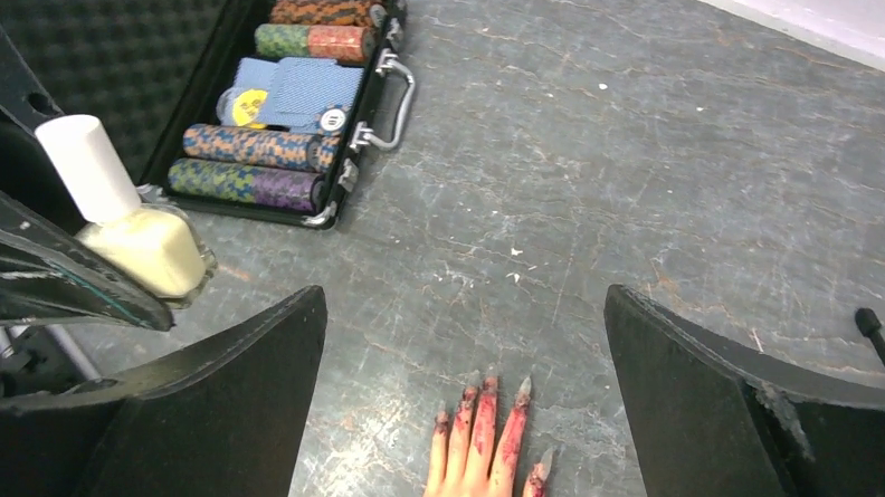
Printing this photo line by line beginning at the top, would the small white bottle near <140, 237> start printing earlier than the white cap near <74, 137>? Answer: no
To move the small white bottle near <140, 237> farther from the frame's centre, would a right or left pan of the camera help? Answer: right
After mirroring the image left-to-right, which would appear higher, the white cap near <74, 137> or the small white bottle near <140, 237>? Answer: the white cap
